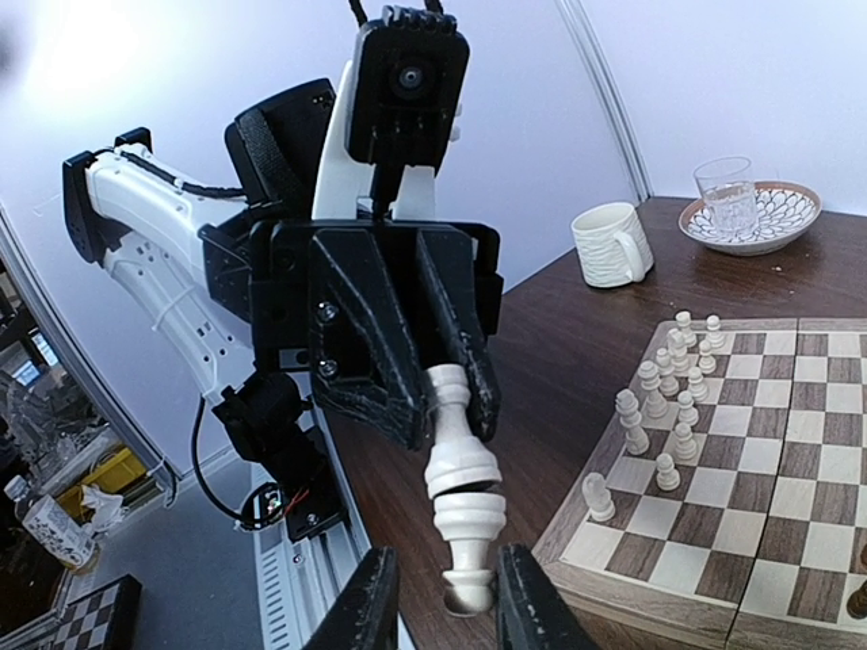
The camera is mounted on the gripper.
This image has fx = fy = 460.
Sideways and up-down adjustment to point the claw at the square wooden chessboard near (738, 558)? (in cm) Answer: right 16.8 cm, down 11.7 cm
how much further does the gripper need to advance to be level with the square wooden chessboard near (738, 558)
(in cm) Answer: 6.7 cm
